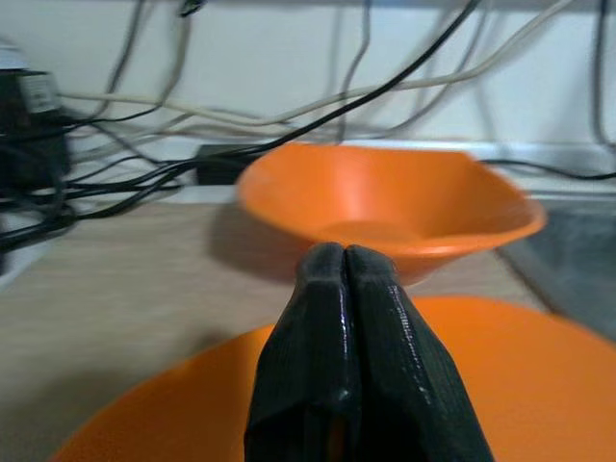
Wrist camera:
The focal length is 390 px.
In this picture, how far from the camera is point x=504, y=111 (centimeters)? about 46.2 centimeters
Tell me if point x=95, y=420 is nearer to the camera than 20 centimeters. yep
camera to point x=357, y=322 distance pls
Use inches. about 2.7 inches
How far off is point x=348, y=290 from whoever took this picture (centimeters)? about 7.9 centimeters
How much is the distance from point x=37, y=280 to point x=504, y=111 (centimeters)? about 49.3 centimeters
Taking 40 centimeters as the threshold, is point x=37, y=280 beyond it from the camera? nope
